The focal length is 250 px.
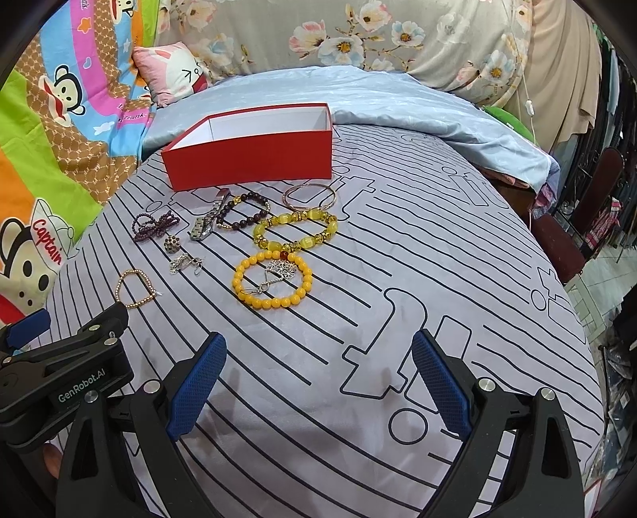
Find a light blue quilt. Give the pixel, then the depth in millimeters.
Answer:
[398,104], 527 millimeters

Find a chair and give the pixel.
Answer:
(577, 222)

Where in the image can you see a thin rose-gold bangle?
(310, 197)

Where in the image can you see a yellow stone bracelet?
[294, 231]

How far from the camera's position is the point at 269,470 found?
0.351 ft

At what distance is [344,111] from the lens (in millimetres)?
439

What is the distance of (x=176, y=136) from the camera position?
428mm

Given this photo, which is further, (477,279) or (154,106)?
(154,106)

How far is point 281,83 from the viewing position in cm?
74.9

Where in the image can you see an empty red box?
(255, 161)

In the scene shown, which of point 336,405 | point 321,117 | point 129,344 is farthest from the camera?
point 321,117

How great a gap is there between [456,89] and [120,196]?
4.687ft

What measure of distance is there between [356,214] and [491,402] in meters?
0.23

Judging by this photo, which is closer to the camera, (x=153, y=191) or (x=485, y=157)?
(x=153, y=191)

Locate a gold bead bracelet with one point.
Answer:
(135, 287)

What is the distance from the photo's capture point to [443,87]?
894 mm

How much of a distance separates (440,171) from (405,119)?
216 mm

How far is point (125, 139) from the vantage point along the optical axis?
39.8cm

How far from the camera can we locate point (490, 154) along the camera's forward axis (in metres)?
0.45

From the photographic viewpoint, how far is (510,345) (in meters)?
0.15

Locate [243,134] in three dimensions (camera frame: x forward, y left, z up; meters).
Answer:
(0.406, 0.147, 0.255)

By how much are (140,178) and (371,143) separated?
426 mm

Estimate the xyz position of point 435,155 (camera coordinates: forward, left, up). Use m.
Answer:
(0.367, -0.203, 0.198)
